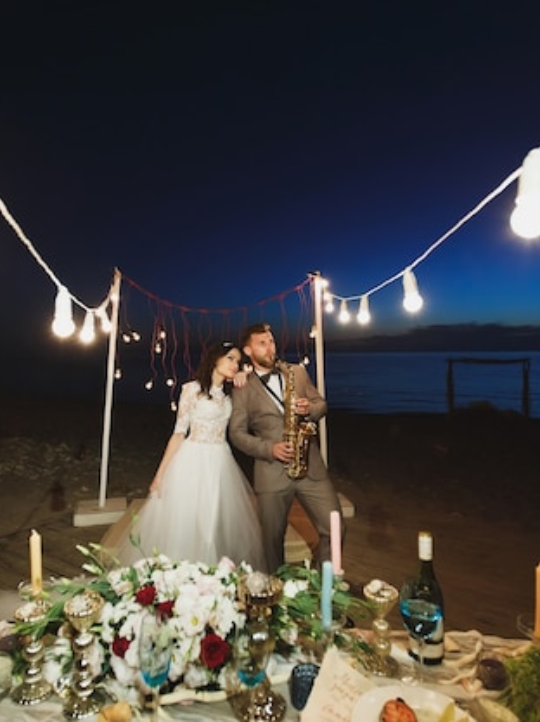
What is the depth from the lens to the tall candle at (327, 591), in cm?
165.4
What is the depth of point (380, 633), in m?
1.75
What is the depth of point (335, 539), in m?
1.81
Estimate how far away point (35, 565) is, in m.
1.93
